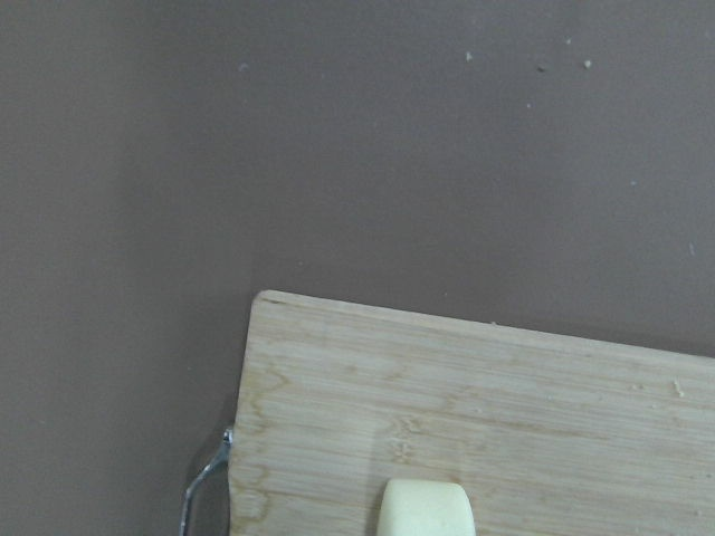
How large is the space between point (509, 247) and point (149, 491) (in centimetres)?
20.2

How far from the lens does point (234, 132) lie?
0.728 feet

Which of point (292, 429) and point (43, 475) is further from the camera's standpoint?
point (43, 475)

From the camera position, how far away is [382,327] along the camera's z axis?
0.216 m

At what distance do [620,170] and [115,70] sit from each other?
0.222 meters

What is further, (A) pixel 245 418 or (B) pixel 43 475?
(B) pixel 43 475

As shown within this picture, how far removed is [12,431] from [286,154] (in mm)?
181

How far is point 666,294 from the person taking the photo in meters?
0.233

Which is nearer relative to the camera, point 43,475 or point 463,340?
point 463,340

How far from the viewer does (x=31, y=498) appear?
24.3cm

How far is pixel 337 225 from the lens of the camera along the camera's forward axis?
0.746 feet

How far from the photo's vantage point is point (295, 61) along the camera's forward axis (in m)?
0.219

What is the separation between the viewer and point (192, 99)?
0.722 feet

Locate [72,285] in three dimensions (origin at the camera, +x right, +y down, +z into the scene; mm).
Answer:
(-128, 8, 230)

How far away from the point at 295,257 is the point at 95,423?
0.399 feet

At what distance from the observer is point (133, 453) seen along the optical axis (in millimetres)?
240

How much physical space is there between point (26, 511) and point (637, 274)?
30.5cm

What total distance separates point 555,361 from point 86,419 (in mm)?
213

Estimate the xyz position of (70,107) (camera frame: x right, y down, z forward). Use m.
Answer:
(-0.123, -0.068, 0.220)

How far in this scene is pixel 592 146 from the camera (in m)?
0.225

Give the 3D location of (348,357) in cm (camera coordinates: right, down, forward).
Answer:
(-0.5, 3.9, 21.7)
